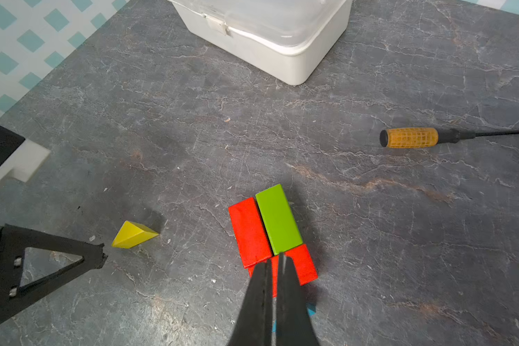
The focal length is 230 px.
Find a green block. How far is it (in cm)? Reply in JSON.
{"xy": [282, 231], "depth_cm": 23.1}
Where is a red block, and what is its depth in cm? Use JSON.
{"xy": [245, 216], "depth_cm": 24.4}
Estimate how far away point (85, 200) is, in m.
0.324
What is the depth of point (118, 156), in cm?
34.4
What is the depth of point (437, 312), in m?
0.208
